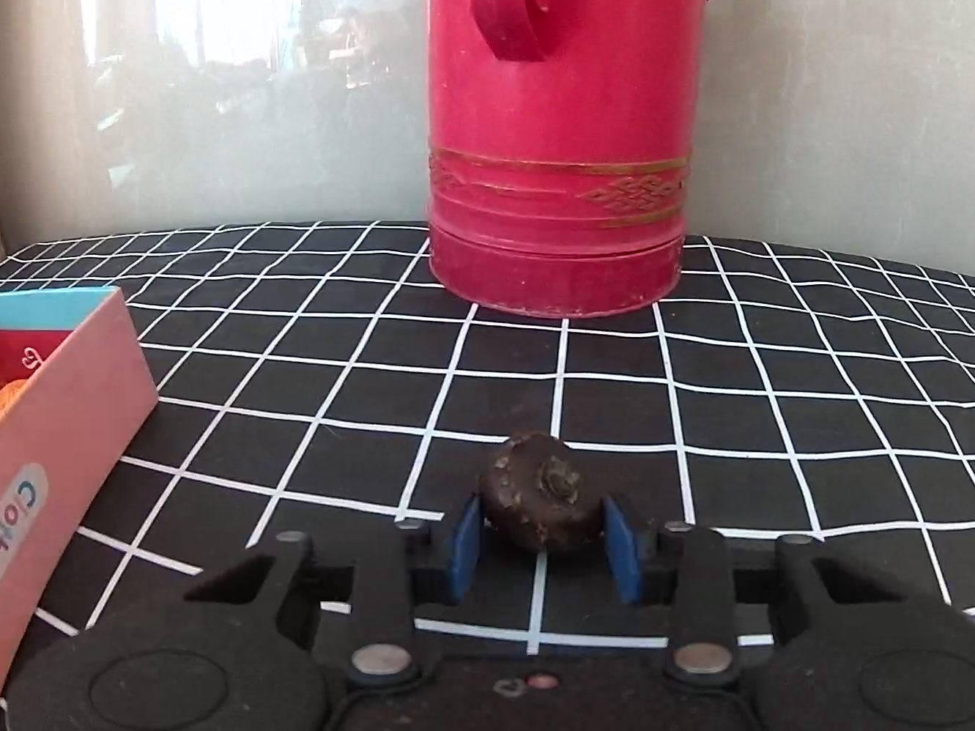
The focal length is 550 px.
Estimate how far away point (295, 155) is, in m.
0.374
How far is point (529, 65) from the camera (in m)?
0.206
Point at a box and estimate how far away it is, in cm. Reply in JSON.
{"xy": [79, 431], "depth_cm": 14.6}
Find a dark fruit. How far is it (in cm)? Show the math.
Pixel: (535, 493)
Opposite edges: (493, 526), (580, 472)
Size in pixels = √((580 − 493)² + (526 − 472)²) = 102 px
Actual size ≈ 2.5 cm
Depth = focal length × actual size / size in pixels = 550 × 2.5 / 102 = 13.5 cm
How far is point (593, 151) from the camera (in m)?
0.230
